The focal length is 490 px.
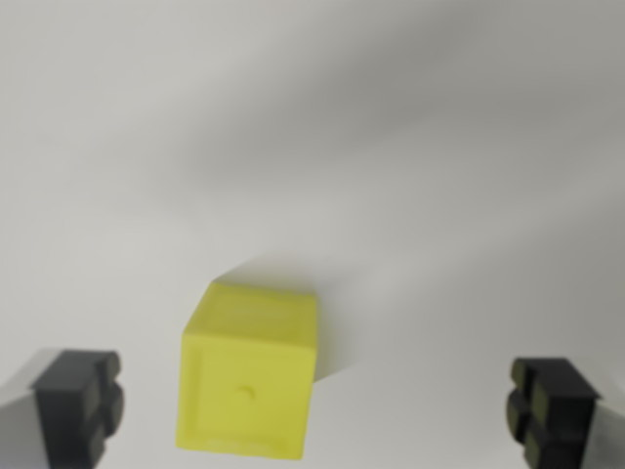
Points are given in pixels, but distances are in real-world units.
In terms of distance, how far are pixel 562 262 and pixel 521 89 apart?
8.5 centimetres

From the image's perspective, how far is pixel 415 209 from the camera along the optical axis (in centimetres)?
23.4

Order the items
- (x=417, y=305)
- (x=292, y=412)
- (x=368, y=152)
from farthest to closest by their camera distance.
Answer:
(x=417, y=305)
(x=368, y=152)
(x=292, y=412)

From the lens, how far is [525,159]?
0.747ft

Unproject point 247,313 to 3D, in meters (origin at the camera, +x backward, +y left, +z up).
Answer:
(-0.217, 0.032, -0.034)

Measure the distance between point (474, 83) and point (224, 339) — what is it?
152 mm

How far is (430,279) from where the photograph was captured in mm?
244

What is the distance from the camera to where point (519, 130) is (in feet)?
0.73

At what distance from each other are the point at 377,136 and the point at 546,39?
8.2 centimetres

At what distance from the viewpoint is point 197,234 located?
23.7cm

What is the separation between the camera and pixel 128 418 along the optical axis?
0.862 ft

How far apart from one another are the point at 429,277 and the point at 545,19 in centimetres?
12.4

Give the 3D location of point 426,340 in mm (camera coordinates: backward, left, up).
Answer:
(-253, -54, -53)

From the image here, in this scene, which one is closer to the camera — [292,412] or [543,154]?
[292,412]

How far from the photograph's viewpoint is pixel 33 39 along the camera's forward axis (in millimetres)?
213

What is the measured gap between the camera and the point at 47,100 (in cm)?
22.0

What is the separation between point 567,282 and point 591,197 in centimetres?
4.3

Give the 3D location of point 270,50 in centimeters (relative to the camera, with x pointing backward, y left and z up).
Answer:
(-21.4, 2.1, 8.0)

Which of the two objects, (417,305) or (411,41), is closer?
(411,41)

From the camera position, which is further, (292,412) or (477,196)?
(477,196)

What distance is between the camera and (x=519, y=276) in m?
0.24

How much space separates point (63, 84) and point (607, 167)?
0.810ft

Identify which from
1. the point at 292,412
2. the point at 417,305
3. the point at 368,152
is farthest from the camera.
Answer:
the point at 417,305
